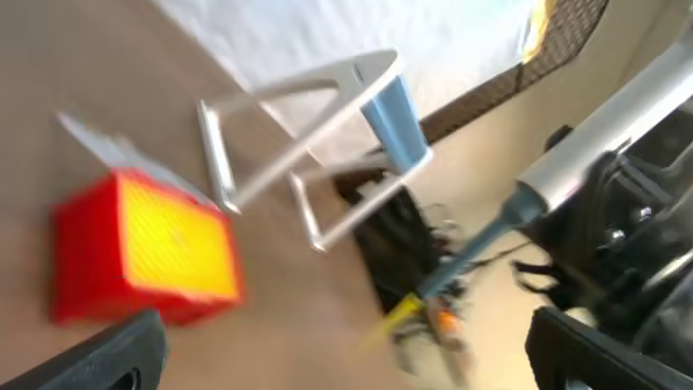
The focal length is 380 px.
**Guess how far the surface at (315, 194) is from the lens. Reply in plain English.**
It's 91.0 centimetres away.

**Camera-to-surface at (391, 276) range? Reply in plain English.**
Approximately 133.8 centimetres.

**Which is nearer to the camera, would you say: the surface at (364, 235) or the surface at (413, 78)? Reply in plain English.**
Looks like the surface at (413, 78).

**From where the camera sits, does the surface at (658, 196) lie nearer than the surface at (340, 332)? (yes/no)**
yes

**Find the distance between the surface at (655, 217) and the camera. Reply in plain English.**
It's about 21.9 centimetres away.

